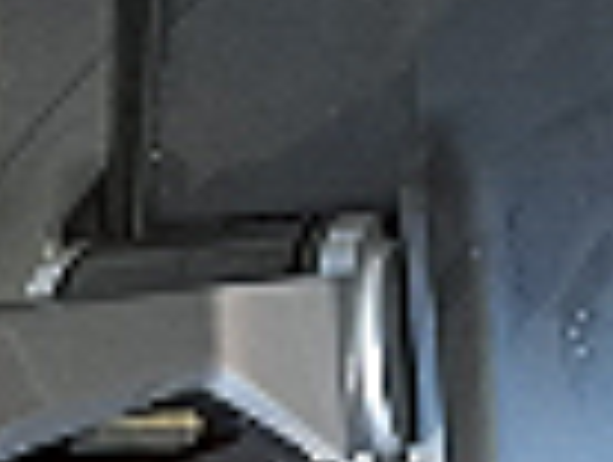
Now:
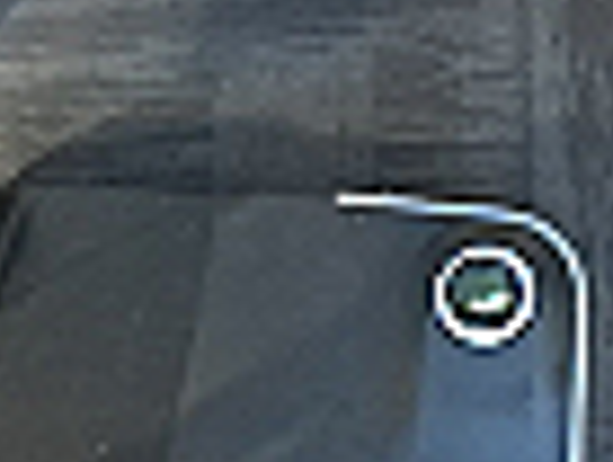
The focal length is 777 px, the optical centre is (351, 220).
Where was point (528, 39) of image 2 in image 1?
out of view
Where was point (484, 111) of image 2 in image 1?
out of view
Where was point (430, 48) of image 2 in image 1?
out of view
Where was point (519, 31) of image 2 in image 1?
out of view
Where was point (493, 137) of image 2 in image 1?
out of view
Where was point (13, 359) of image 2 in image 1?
[207, 57]
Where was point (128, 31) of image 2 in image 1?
out of view
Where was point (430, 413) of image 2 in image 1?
out of view
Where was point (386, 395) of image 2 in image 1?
out of view
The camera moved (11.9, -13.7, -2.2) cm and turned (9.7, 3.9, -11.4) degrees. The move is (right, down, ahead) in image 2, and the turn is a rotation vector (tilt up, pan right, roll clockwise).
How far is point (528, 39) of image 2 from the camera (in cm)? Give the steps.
In image 1: out of view, so can't triangulate
Estimated depth ≈ 77.4 cm
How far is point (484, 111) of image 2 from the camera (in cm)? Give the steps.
In image 1: out of view, so can't triangulate
Estimated depth ≈ 76.6 cm
